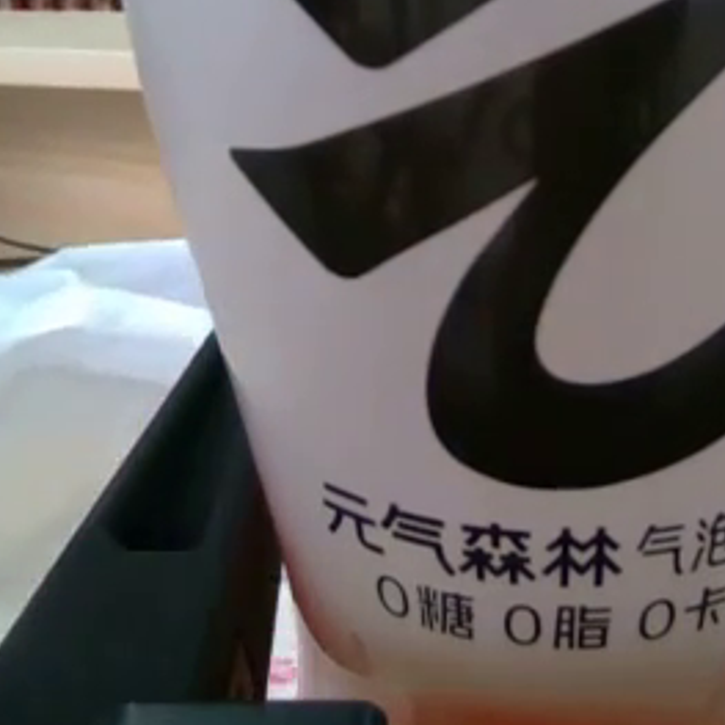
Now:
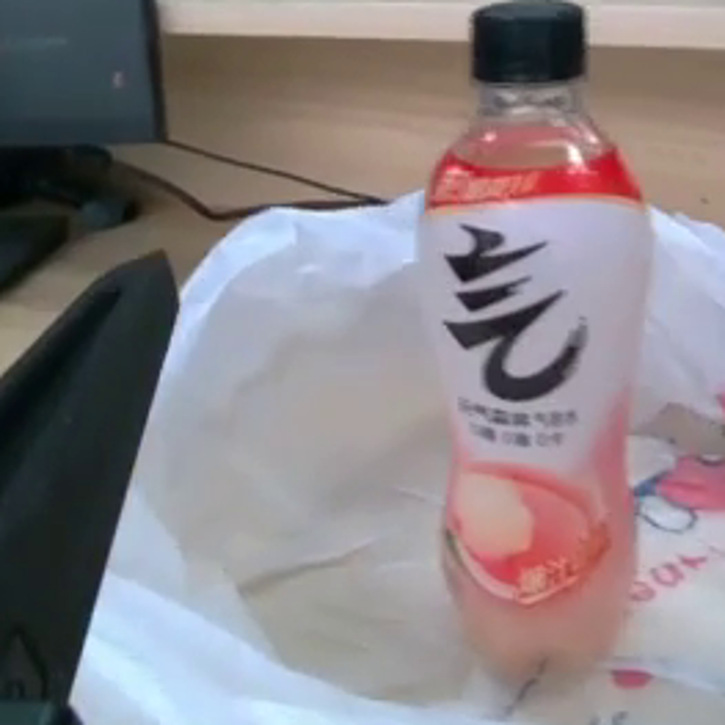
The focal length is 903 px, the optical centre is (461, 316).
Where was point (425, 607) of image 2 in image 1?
hidden
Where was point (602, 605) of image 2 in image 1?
hidden
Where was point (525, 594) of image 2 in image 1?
hidden
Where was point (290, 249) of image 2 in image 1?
out of view
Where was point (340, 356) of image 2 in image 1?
out of view
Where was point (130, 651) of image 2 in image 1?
out of view
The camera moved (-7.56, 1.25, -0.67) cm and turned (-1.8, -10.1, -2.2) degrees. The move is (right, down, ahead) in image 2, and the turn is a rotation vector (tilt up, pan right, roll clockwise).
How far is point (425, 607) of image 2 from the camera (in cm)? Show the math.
Same point in image 1: hidden, so can't triangulate
Depth by eye: about 33.1 cm
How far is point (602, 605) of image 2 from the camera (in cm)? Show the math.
Same point in image 1: hidden, so can't triangulate
Depth by eye: about 28.9 cm
